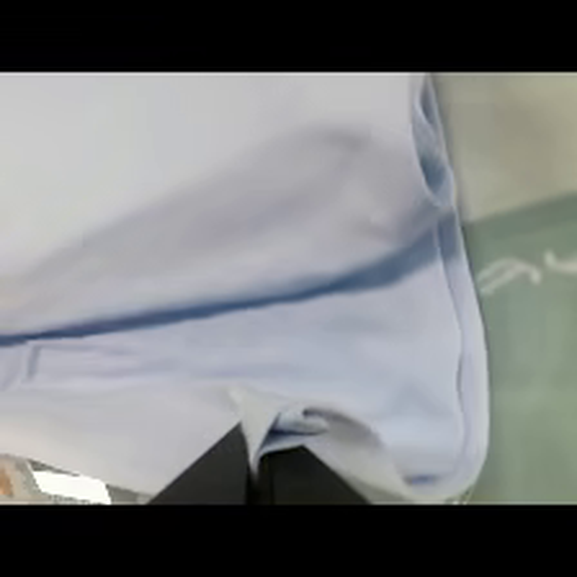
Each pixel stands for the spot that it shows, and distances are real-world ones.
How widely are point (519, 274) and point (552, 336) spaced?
0.025 m

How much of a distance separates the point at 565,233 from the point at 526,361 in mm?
50

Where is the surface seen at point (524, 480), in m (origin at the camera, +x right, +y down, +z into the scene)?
(0.108, 0.063, 0.234)

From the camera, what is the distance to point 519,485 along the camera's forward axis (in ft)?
0.772

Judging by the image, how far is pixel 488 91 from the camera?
195 millimetres

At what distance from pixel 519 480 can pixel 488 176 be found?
120 mm

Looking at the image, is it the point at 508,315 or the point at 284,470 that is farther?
the point at 508,315

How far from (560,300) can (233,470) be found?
132mm

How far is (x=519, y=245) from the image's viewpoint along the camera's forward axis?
0.676 feet

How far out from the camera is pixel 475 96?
198 mm

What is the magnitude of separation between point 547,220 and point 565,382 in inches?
2.34

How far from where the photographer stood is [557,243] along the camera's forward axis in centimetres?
19.8

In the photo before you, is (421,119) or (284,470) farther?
(421,119)

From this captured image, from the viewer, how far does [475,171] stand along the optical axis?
0.678 ft

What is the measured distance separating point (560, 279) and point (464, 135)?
0.194ft

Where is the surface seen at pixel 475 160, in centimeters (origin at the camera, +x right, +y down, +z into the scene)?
(7.8, -5.6, 20.6)

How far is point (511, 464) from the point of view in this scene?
0.769 feet

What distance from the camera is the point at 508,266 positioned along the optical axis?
21.1cm

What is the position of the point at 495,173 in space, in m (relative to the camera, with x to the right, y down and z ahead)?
(0.084, -0.050, 0.203)

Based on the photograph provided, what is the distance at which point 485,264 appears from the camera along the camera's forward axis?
0.216 meters

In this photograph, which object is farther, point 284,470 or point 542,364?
point 542,364
